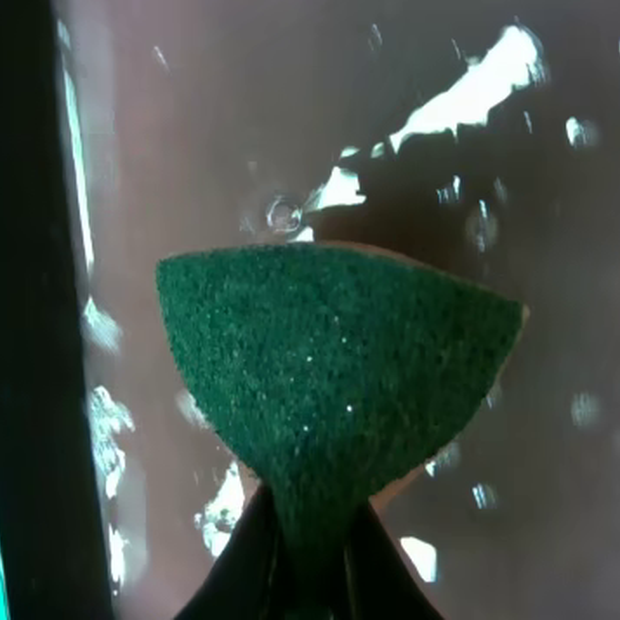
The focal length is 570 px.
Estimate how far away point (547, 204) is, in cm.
13.6
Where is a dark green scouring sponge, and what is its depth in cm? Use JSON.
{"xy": [341, 348], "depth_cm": 7.9}
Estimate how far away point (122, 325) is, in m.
0.164
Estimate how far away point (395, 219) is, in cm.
14.3
